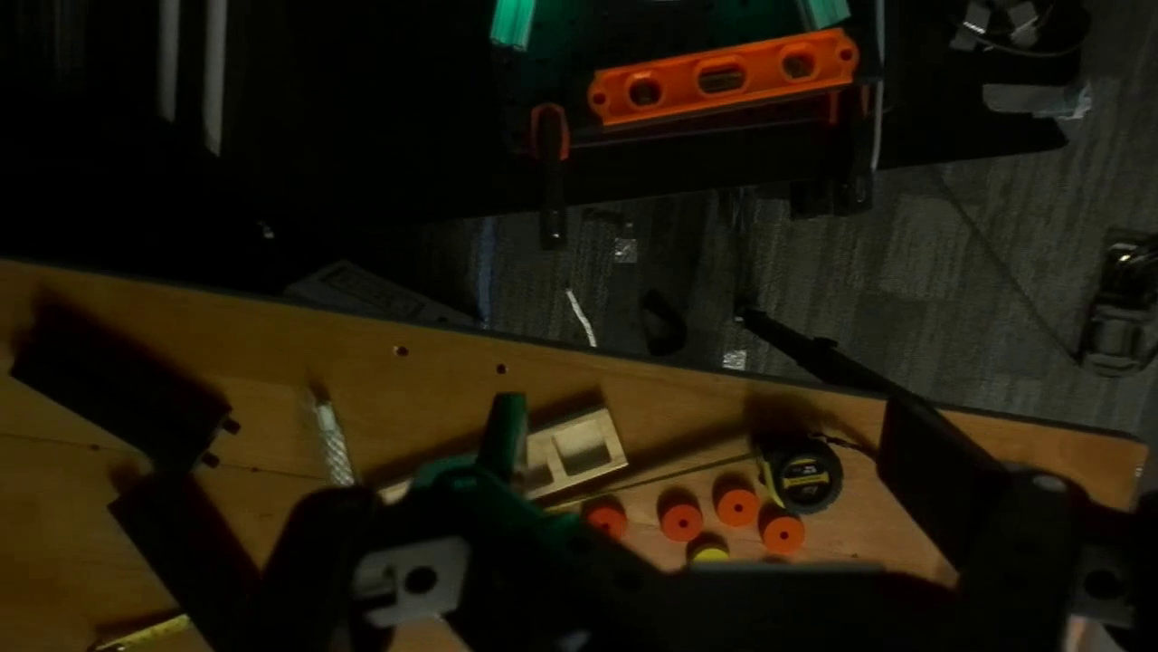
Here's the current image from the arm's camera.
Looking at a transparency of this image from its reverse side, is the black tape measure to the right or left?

left

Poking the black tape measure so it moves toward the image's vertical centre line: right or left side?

right

